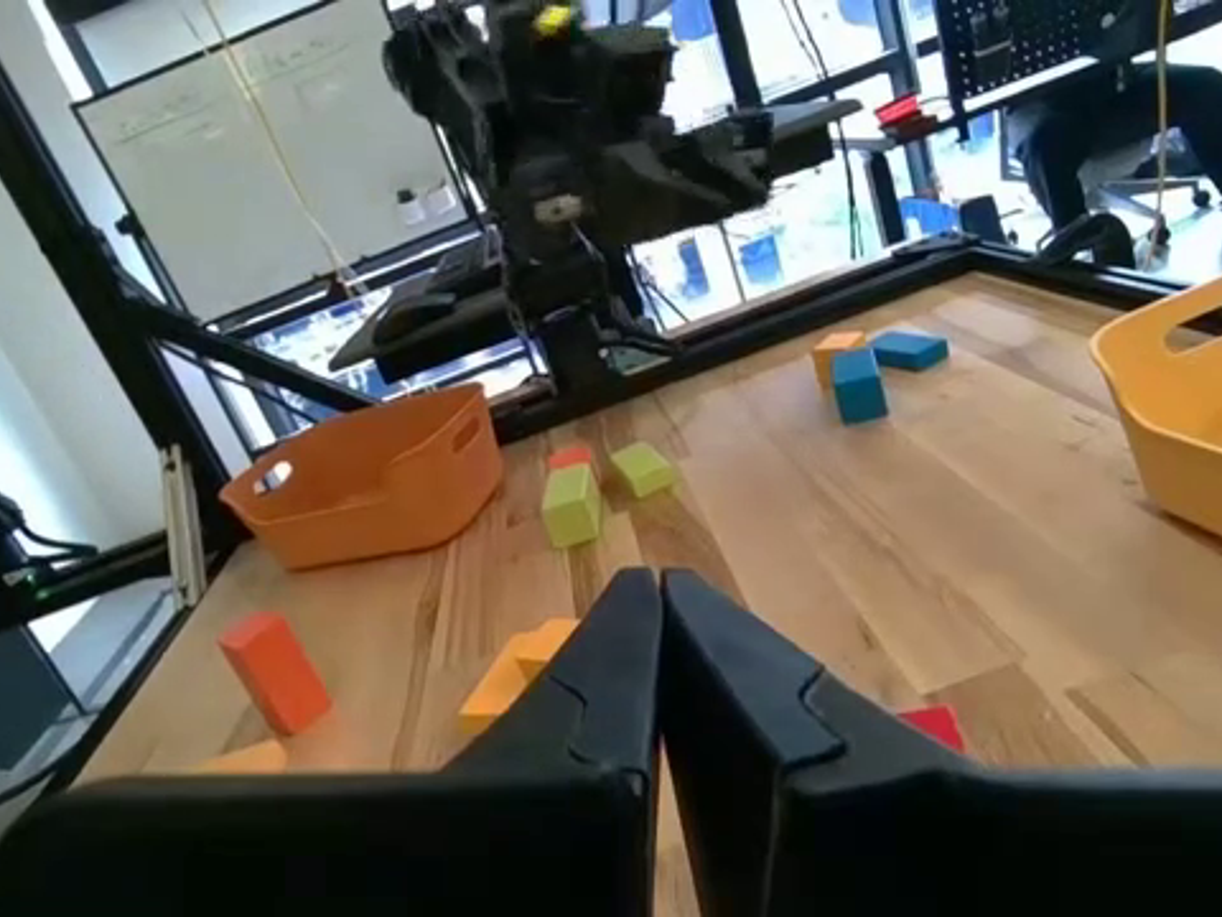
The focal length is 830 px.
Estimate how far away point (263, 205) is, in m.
3.076
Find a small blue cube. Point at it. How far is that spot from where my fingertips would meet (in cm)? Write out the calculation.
Where the fingertips would meet: pixel (670, 603), depth: about 10.9 cm
Small blue cube: pixel (912, 352), depth: about 59.2 cm
Ahead = object depth - fingertip depth = 59.2 - 10.9 = 48.3 cm
Right of the fingertips: about 22.0 cm
Down from the fingertips: about -9.6 cm
Straight-line distance = sqrt(ahead^2 + right^2 + down^2) = sqrt(48.3^2 + 22.0^2 + (-9.6)^2) = 53.9 cm
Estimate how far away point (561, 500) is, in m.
0.542
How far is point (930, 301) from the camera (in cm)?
71.7
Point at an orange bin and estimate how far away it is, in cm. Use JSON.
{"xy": [393, 487], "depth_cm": 58.5}
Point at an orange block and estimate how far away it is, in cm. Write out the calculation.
Location: (260, 648)
Edge pixels: (245, 623), (308, 724)
Apparent size = sqrt((308 - 245)^2 + (724 - 623)^2) = 119 px
True size: about 6.5 cm
Depth = focal length * true size / apparent size = 830 * 6.5 / 119 = 45.3 cm
